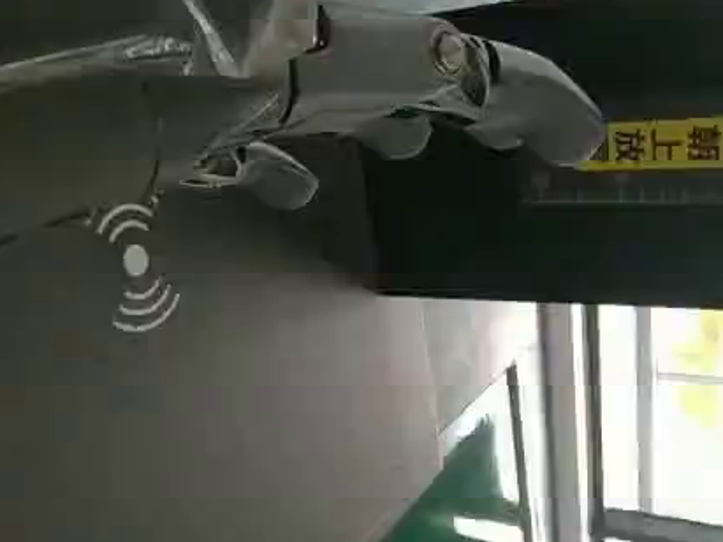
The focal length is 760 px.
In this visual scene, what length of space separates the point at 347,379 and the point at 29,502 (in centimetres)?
18.2

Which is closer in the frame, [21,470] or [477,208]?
[21,470]

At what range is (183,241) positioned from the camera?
29.2 centimetres

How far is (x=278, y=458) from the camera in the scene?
339 mm

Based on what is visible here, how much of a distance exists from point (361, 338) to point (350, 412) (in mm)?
39

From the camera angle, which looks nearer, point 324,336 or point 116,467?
point 116,467

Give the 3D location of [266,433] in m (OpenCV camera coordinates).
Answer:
(-0.041, 0.072, 0.332)

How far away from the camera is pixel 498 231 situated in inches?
14.10

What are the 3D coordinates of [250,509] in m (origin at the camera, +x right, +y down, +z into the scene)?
(-0.047, 0.103, 0.321)

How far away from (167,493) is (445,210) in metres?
0.184

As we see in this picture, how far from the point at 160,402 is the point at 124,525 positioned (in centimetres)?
4.5

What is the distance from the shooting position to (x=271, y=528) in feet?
1.094

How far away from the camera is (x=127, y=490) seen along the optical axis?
0.874 ft

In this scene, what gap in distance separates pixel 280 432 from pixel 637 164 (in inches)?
7.66

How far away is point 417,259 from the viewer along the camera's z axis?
389mm

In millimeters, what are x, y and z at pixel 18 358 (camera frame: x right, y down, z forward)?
(-103, 27, 233)

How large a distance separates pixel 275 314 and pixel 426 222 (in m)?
0.092

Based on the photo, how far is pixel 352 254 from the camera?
0.391 meters

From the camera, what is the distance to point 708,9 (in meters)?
0.285

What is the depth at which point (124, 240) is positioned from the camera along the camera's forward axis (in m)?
0.268

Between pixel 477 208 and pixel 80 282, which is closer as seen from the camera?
pixel 80 282
